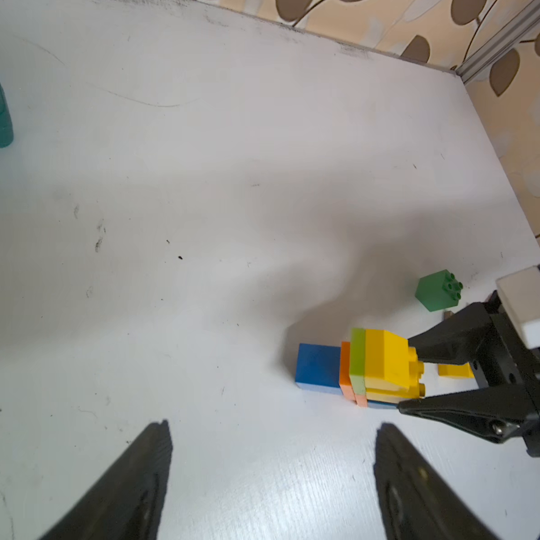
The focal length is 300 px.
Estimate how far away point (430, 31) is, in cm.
58.5
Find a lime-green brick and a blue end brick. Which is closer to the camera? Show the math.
Lime-green brick: at (357, 336), depth ≈ 22.5 cm
Blue end brick: at (317, 368), depth ≈ 26.5 cm
Compare the depths: 22.5 < 26.5
Answer: lime-green brick
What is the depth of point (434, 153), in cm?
53.0
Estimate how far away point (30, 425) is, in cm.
18.6
